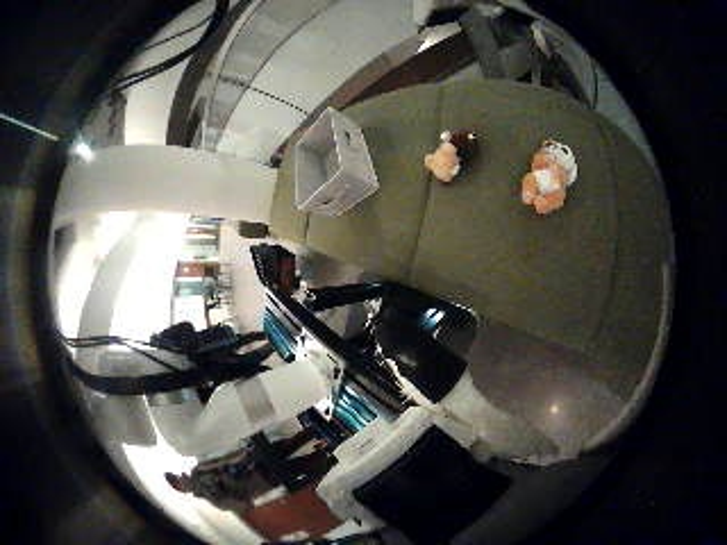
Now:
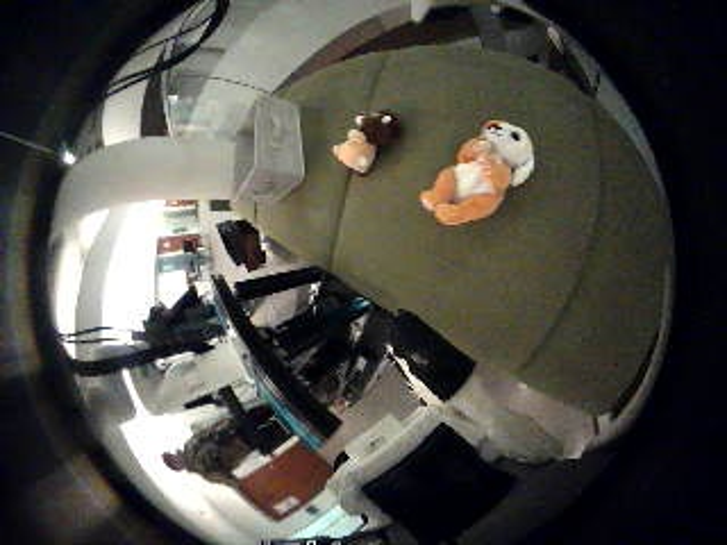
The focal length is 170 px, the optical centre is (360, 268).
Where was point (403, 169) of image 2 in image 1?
[483, 178]
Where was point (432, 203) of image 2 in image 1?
[530, 198]
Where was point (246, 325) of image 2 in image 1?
[329, 334]
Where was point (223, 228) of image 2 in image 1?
[257, 250]
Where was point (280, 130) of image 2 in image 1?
[354, 142]
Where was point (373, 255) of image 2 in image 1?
[462, 255]
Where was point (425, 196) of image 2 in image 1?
[526, 190]
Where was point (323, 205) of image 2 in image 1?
[400, 214]
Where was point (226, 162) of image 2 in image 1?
[263, 185]
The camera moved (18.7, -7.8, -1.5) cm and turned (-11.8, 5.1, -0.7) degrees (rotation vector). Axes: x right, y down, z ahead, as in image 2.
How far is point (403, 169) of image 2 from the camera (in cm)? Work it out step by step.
Same point in image 1: (483, 178)
Lens distortion: too large to triangulate
Depth ≈ 31.7 cm
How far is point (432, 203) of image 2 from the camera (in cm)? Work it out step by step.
Same point in image 1: (530, 198)
Lens distortion: too large to triangulate
Depth ≈ 20.8 cm
